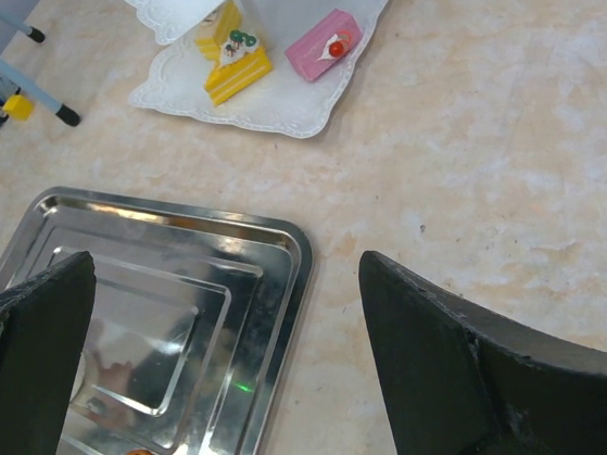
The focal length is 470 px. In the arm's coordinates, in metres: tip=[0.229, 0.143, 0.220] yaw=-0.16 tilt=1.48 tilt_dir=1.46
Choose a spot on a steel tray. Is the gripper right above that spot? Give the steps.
Steel tray: at (202, 269)
Spot straight below the gripper: (362, 395)
Offset right in the picture ≈ -0.121 m
Offset up in the picture ≈ 0.112 m
Picture right, in the arm's axes = (cos(yaw), sin(yaw)) = (cos(-0.16), sin(-0.16)) = (0.987, -0.159)
Picture up, in the arm's axes = (-sin(yaw), cos(yaw)) = (0.159, 0.987)
Move = offset right × picture right + offset up × picture up = -0.121 × (0.987, -0.159) + 0.112 × (0.159, 0.987) = (-0.102, 0.130) m
New position = tip + move = (0.229, 0.143) + (-0.102, 0.130) = (0.127, 0.273) m
Distance to move = √((-0.102)² + 0.130²) = 0.165 m
Lined up (within 0.02 m)? 0.165 ≥ 0.02, so no
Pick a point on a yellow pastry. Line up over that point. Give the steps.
Yellow pastry: at (243, 64)
Spot straight below the gripper: (362, 395)
Offset right in the picture ≈ -0.065 m
Offset up in the picture ≈ 0.311 m
Picture right, in the arm's axes = (cos(yaw), sin(yaw)) = (cos(-0.16), sin(-0.16)) = (0.987, -0.159)
Picture up, in the arm's axes = (-sin(yaw), cos(yaw)) = (0.159, 0.987)
Move = offset right × picture right + offset up × picture up = -0.065 × (0.987, -0.159) + 0.311 × (0.159, 0.987) = (-0.015, 0.317) m
New position = tip + move = (0.229, 0.143) + (-0.015, 0.317) = (0.214, 0.460) m
Distance to move = √((-0.015)² + 0.317²) = 0.317 m
Already lined up (within 0.02 m)? 0.317 ≥ 0.02, so no
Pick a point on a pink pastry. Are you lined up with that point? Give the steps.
Pink pastry: at (326, 42)
Spot straight below the gripper: (362, 395)
Offset right in the picture ≈ 0.019 m (measured in the arm's xy plane; from this camera angle, the point appears left of the landing spot)
Offset up in the picture ≈ 0.296 m
Picture right, in the arm's axes = (cos(yaw), sin(yaw)) = (cos(-0.16), sin(-0.16)) = (0.987, -0.159)
Picture up, in the arm's axes = (-sin(yaw), cos(yaw)) = (0.159, 0.987)
Move = offset right × picture right + offset up × picture up = 0.019 × (0.987, -0.159) + 0.296 × (0.159, 0.987) = (0.066, 0.289) m
New position = tip + move = (0.229, 0.143) + (0.066, 0.289) = (0.295, 0.432) m
Distance to move = √(0.066² + 0.289²) = 0.296 m
Lined up (within 0.02 m)? 0.296 ≥ 0.02, so no
